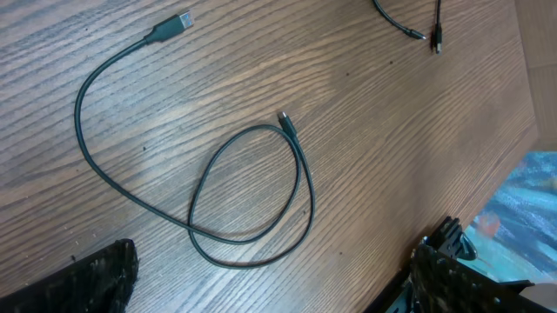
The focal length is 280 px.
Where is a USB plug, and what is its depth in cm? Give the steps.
Location: (169, 29)
Endpoints: (145, 40), (192, 16)
Apparent size = √((192 - 145)² + (40 - 16)²) = 53 px
True size ≈ 4.9 cm
Depth = focal length · true size / apparent size = 280 · 4.9 / 53 = 25.9 cm
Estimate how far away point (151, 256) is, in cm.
26.2
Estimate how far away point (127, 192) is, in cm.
24.8
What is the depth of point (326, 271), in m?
0.37
